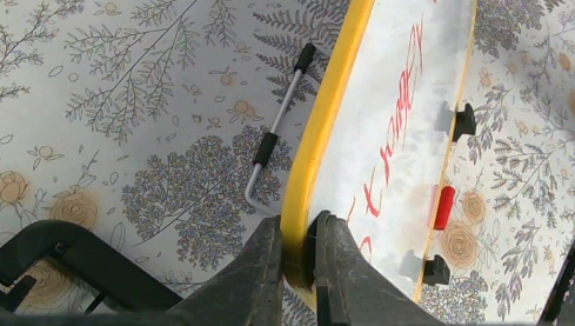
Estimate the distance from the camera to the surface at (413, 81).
roughly 244 mm

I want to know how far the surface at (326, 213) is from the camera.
roughly 140 mm

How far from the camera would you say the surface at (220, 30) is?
roughly 403 mm

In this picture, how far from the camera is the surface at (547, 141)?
roughly 521 mm

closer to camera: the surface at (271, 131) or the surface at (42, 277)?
the surface at (42, 277)

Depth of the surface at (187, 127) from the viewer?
roughly 370 mm

